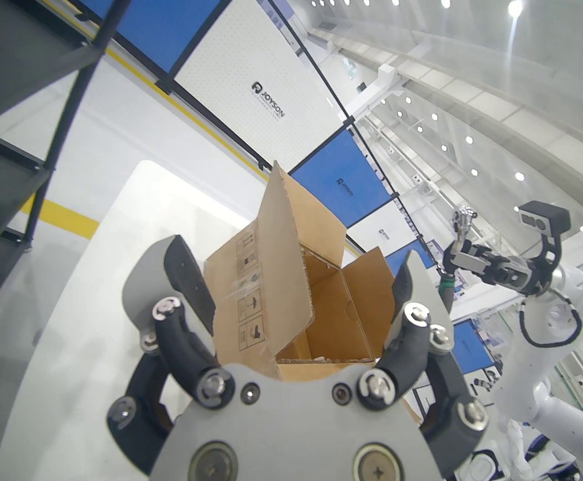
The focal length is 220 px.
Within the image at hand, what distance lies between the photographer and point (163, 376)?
0.079m

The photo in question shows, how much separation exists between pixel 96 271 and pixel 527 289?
25.76 inches

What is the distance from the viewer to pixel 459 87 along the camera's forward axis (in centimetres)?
467.9

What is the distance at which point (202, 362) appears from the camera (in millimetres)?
68

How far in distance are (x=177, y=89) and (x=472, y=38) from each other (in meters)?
5.507

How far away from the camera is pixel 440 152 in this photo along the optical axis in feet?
20.245

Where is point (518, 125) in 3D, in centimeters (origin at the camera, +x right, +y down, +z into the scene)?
(425.1, -222.7, 380.7)

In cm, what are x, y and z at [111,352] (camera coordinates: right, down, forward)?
(-23.0, 13.8, 25.5)

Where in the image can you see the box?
(273, 273)

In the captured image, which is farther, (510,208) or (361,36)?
(361,36)

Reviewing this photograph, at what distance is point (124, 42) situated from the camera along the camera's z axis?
1.710 meters

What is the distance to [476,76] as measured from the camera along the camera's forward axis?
425.8 centimetres

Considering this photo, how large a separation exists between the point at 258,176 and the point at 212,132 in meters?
0.625

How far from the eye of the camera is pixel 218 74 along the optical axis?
1.934 metres

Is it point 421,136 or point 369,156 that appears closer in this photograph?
point 369,156

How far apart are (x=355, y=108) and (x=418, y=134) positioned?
87.89 inches

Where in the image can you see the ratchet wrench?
(461, 220)

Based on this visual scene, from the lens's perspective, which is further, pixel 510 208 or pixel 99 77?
pixel 510 208

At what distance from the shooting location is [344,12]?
5.848 m
